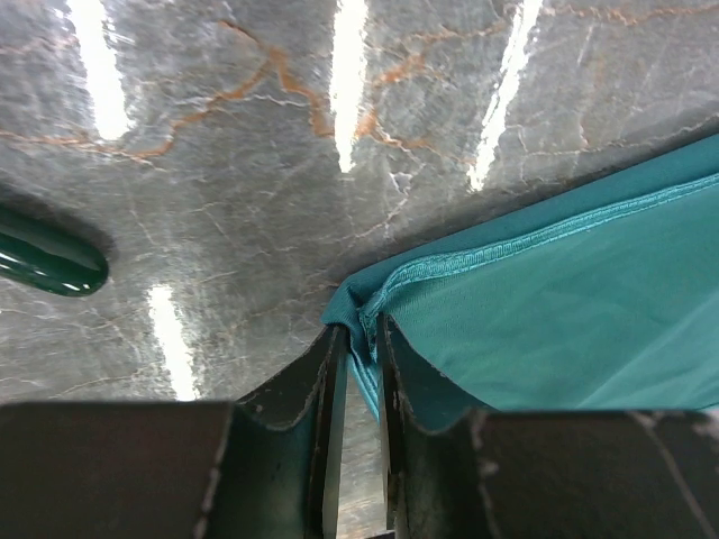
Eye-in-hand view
Question: How much distance separates the camera from point [454, 399]?
Answer: 8.1 centimetres

Question: what is distance of point [161, 20] to the camera
Answer: 8.4 centimetres

Question: Measure point [560, 126] to point [263, 416], straight line.
Answer: 11.0 centimetres

Question: I'd like to know the distance between point [80, 67] and point [667, 107].
Answer: 15.3 centimetres

Question: Tell me by how much point [560, 126] is farther from the camera than point [80, 67].
Answer: 3.9 centimetres

Question: Give the 3D distance separating point [161, 20] and point [454, 399].
Answer: 9.1 centimetres

